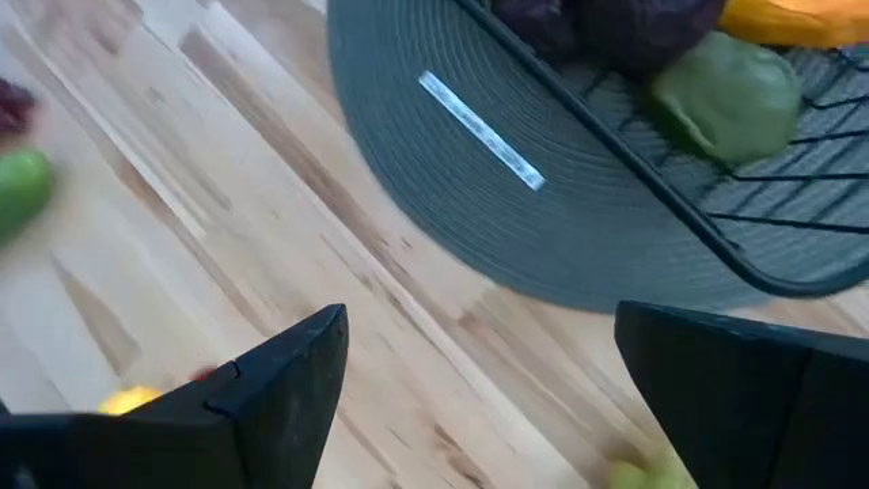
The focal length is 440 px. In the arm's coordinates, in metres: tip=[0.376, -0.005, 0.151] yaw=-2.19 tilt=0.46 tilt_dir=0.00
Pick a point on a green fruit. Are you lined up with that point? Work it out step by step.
Green fruit: at (25, 169)
Going straight down, the gripper lands at: (534, 280)
Error right in the picture ~ -0.362 m
Error up in the picture ~ 0.077 m
Picture right, in the arm's axes = (cos(yaw), sin(yaw)) = (cos(-2.19), sin(-2.19)) = (-0.580, -0.814)
Picture up, in the arm's axes = (-sin(yaw), cos(yaw)) = (0.814, -0.580)
Move = error right * picture right + error up * picture up = -0.362 * (-0.580, -0.814) + 0.077 * (0.814, -0.580) = (0.273, 0.250) m
Target = tip + move = (0.376, -0.005) + (0.273, 0.250) = (0.649, 0.245) m
Distance to move = sqrt(0.273**2 + 0.250**2) = 0.370 m
Lined up (within 0.02 m)? 0.370 >= 0.02, so no
